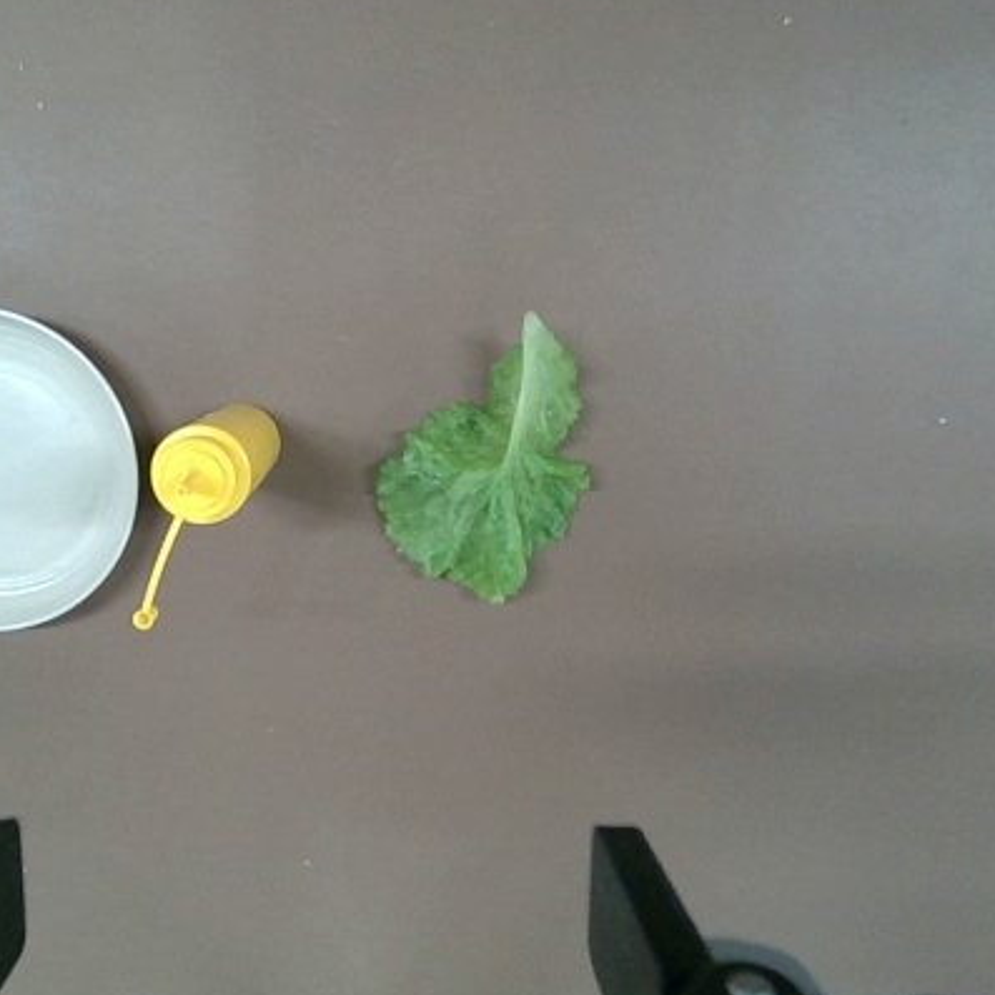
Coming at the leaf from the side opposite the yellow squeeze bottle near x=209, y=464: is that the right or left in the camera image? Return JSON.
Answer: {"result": "right"}
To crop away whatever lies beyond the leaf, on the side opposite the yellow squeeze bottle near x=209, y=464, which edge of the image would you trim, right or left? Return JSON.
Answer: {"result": "right"}
